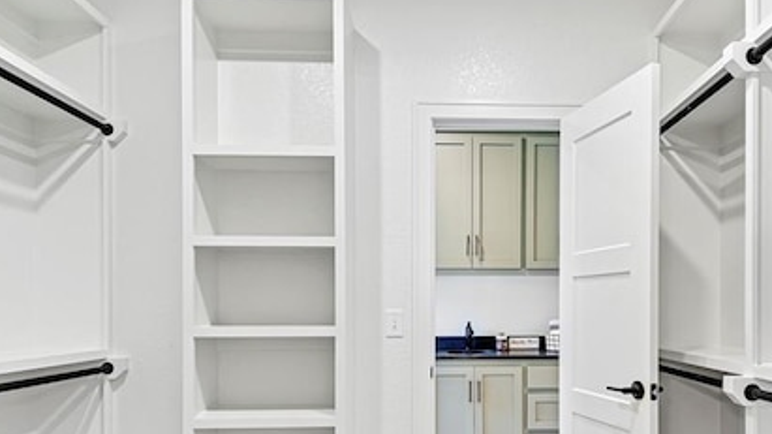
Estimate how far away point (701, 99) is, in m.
2.341
